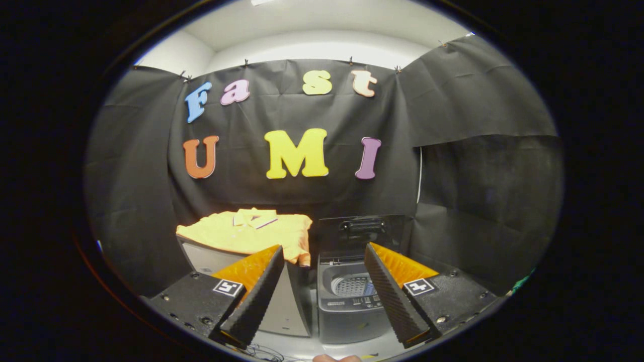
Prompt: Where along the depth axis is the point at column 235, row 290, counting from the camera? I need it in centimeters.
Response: 5.7 cm.

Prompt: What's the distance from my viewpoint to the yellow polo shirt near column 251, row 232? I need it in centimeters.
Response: 41.2 cm.

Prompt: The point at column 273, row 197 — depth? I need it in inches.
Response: 36.9 in.

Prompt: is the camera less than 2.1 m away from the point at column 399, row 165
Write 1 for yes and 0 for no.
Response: 1

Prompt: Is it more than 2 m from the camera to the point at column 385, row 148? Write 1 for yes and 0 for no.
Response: 0

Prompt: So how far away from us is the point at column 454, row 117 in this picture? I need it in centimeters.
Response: 52.0 cm.

